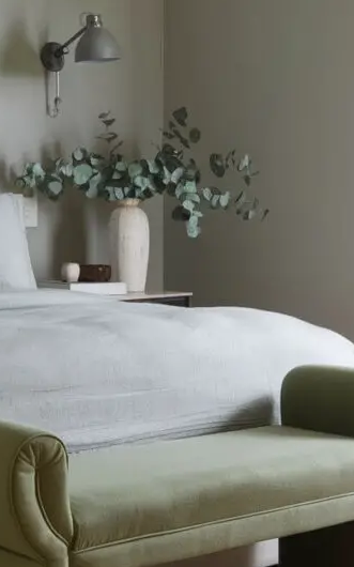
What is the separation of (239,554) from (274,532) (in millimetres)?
582

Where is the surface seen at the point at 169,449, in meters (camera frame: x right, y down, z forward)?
(-0.02, 0.36, 2.99)

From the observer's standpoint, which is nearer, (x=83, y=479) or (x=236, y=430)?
(x=83, y=479)

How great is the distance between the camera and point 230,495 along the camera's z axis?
2.77 m

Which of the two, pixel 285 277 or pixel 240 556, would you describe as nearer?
pixel 240 556

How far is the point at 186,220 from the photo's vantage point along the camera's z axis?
533 cm

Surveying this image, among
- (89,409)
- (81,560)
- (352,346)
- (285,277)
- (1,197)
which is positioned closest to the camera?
(81,560)

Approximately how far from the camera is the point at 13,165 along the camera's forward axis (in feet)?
17.5

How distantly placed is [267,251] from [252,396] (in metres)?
2.12

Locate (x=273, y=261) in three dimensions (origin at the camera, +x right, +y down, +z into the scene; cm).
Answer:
(38, -9, 547)

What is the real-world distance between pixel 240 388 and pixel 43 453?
1.04m

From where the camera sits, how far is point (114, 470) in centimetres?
273

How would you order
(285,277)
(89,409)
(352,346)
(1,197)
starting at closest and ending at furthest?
(89,409) < (352,346) < (1,197) < (285,277)

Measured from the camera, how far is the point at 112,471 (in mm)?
2725

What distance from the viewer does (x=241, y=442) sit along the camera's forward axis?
3.09 m

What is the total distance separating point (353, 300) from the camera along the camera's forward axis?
5175mm

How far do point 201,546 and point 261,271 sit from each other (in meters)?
2.87

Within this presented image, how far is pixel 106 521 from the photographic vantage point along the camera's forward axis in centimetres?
253

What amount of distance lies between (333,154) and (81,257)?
111 centimetres

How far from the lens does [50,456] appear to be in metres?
2.43

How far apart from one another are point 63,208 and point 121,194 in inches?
15.2

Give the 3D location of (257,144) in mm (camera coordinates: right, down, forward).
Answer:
(321, -554, 5485)

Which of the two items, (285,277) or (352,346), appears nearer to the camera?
(352,346)
